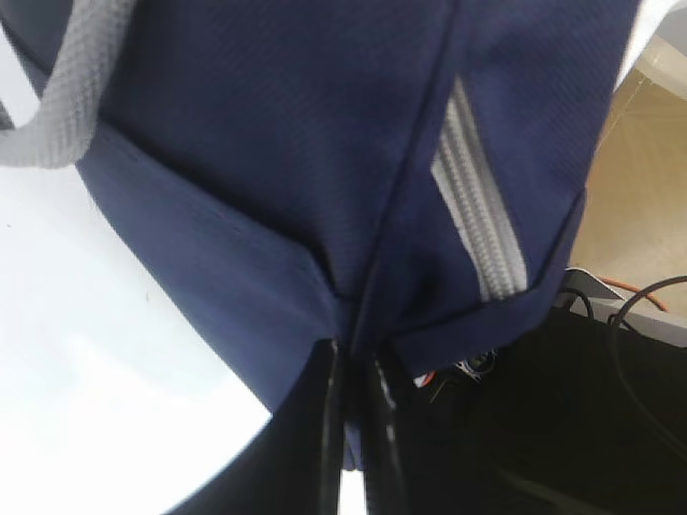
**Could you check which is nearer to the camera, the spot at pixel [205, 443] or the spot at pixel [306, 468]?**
the spot at pixel [306, 468]

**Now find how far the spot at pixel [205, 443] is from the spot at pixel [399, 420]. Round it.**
20 cm

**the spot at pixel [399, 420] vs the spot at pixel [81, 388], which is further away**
the spot at pixel [81, 388]

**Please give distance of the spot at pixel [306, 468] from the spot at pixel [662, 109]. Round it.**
137 cm

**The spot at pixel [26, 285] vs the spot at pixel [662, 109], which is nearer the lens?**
the spot at pixel [26, 285]

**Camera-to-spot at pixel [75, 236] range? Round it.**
28 cm

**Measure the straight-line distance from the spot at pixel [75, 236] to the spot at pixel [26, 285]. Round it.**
3 cm

